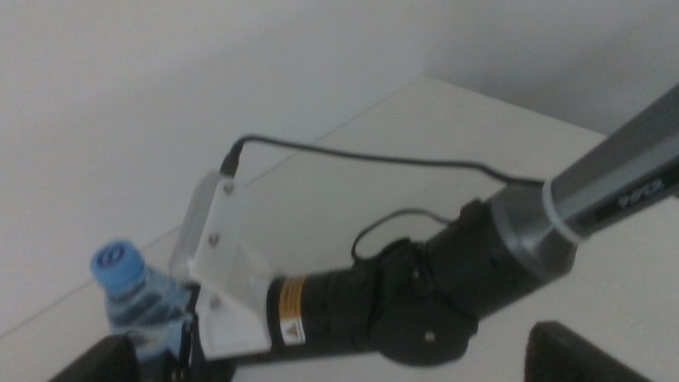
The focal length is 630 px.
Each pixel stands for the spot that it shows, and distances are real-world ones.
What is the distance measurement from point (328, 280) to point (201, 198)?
0.097m

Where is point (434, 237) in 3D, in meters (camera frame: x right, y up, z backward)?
(0.055, -0.027, -0.367)

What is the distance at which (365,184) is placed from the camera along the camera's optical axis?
2.396 ft

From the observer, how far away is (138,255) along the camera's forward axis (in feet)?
1.365

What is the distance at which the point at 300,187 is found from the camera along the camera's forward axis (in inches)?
29.41

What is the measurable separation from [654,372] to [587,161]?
276mm

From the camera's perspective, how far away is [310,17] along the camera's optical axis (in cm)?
74.2

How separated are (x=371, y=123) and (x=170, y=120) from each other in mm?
270

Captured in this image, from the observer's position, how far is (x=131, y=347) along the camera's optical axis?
109 mm

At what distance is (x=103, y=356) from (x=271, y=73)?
0.655 m

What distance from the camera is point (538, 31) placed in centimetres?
94.7

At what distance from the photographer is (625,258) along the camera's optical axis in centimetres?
59.7

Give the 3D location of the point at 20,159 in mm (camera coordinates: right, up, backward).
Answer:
(-292, 29, -570)

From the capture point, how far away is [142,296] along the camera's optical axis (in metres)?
0.414

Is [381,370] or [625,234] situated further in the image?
[625,234]

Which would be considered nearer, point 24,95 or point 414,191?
point 24,95

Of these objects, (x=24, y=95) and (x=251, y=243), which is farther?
(x=251, y=243)

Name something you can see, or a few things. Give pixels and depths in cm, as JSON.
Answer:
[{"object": "bottle", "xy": [140, 303], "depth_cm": 41.4}]
